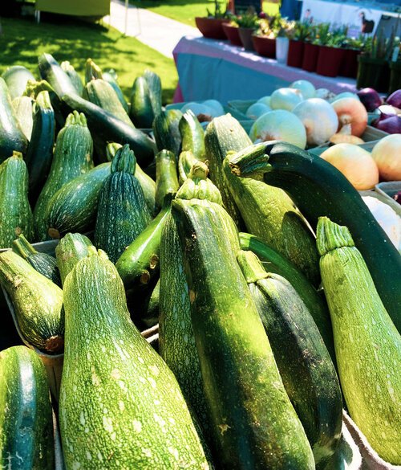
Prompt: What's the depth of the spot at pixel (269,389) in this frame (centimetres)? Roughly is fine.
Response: 62 centimetres

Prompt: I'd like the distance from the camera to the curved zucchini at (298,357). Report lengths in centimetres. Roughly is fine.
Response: 65 centimetres

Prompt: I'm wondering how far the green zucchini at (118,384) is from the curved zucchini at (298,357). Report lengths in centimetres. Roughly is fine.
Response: 17 centimetres

